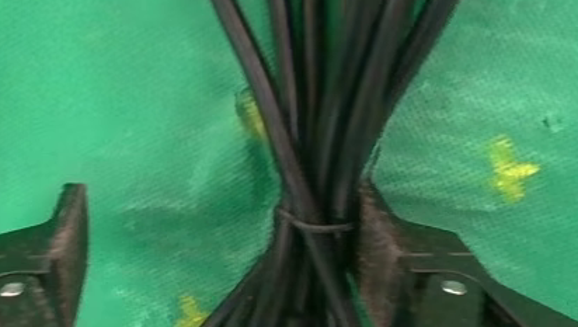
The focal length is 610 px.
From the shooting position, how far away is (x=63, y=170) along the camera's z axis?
0.575ft

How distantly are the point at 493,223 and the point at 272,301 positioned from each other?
6.0cm

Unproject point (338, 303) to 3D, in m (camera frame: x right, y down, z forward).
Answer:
(0.012, 0.036, 0.160)

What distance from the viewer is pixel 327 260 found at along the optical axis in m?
0.157

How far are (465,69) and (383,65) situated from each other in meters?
0.030

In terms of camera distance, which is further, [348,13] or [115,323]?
[115,323]

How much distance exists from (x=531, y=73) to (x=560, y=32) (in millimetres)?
11

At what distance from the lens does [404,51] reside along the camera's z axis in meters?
0.148

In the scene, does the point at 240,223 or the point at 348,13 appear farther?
the point at 240,223

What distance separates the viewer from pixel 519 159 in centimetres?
16.7

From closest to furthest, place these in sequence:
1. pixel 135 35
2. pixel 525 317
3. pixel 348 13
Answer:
pixel 525 317 → pixel 348 13 → pixel 135 35

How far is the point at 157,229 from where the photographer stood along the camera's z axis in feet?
0.576

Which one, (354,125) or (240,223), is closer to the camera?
(354,125)

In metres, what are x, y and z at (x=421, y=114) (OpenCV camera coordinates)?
(0.033, -0.012, 0.167)

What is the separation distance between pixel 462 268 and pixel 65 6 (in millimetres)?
125

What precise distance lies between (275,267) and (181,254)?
1.24 inches

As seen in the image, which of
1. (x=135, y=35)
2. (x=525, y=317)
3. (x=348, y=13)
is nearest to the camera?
(x=525, y=317)

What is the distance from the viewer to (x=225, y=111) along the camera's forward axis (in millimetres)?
170

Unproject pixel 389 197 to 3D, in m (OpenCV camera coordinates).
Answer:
(0.026, 0.009, 0.171)

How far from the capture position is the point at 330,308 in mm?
162

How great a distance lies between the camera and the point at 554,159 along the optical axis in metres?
0.166

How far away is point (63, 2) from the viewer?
0.556 feet

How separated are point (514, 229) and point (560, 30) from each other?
0.050 meters
